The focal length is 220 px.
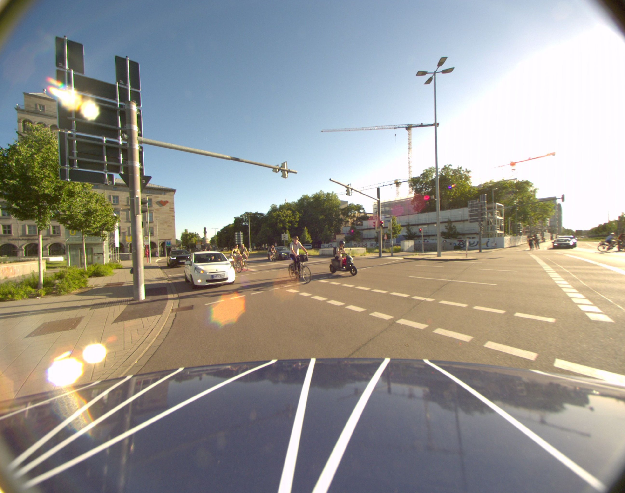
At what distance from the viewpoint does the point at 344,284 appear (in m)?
8.66

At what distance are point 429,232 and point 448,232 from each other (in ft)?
23.0

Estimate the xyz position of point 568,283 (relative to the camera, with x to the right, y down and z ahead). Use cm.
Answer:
(830, 114, 716)

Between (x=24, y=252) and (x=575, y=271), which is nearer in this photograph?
(x=575, y=271)

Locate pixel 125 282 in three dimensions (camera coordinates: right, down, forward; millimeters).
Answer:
(-10183, 1787, 11892)

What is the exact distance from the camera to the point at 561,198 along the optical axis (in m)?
23.2

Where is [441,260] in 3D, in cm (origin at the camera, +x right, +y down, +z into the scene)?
(867, 81, 1491)

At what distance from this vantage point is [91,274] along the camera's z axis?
1357 centimetres

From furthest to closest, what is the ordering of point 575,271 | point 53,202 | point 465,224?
point 465,224
point 575,271
point 53,202

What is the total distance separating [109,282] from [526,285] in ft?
61.1

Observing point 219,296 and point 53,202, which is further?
point 53,202

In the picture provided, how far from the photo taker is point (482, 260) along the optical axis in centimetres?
1462

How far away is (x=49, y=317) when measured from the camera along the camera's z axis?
19.1ft

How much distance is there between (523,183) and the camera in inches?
2151

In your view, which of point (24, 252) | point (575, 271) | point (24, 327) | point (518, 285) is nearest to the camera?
point (24, 327)

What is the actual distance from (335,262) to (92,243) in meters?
28.2

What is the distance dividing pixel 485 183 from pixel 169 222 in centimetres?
9099

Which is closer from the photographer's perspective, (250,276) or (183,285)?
(183,285)

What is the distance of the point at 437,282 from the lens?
8.47 meters

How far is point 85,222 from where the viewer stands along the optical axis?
1463cm

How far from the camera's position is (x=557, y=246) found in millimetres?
29184

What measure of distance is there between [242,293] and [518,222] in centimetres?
8399

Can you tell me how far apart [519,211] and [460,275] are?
63773 mm
